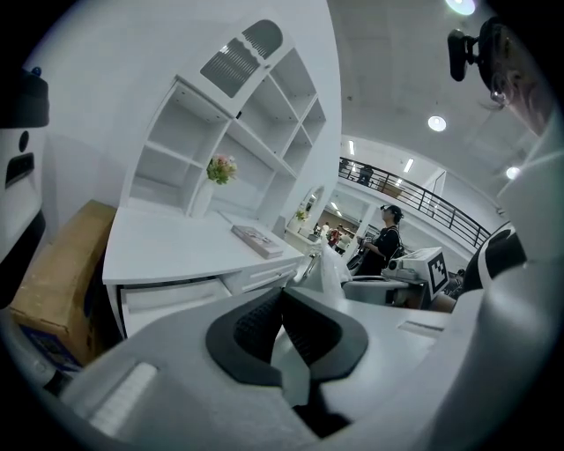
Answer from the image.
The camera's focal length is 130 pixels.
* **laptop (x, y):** No laptop visible.
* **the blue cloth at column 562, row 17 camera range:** Can't see any blue cloth.
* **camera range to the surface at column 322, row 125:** 1027mm.
